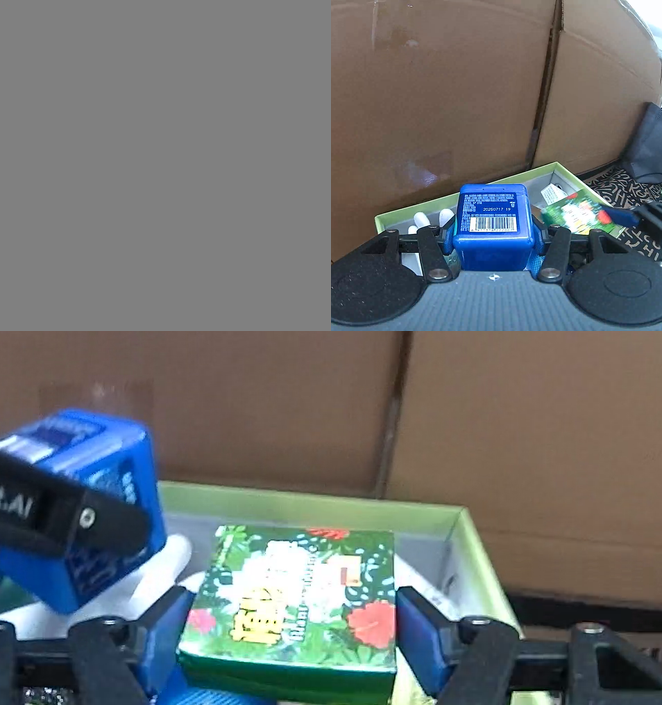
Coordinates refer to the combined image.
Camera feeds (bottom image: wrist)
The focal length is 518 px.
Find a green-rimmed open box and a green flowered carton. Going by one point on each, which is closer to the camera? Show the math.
Green-rimmed open box: at (486, 569), depth ≈ 21.9 cm
Green flowered carton: at (295, 611), depth ≈ 11.9 cm
Compare the depths: 11.9 < 21.9
Answer: green flowered carton
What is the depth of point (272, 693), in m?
0.11
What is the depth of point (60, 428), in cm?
17.6
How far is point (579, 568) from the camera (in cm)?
29.4
